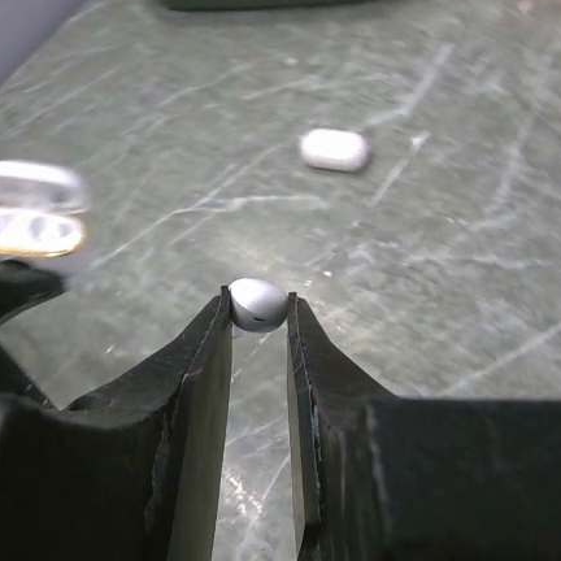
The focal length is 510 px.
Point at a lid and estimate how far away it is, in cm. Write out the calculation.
Pixel: (0, 183)
Edges: (24, 207), (29, 162)
Size in the image = √((29 - 24)² + (207 - 162)²) = 45 px
Real size ≈ 2.1 cm
Depth = focal length × real size / size in the image = 510 × 2.1 / 45 = 23.8 cm
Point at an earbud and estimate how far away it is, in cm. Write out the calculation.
Pixel: (260, 301)
Edges: (233, 305), (286, 305)
Size in the image = 286 - 233 = 53 px
Real size ≈ 1.4 cm
Depth = focal length × real size / size in the image = 510 × 1.4 / 53 = 13.5 cm
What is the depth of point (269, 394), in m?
0.08
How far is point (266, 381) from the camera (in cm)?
8.6
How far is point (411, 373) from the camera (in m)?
0.42
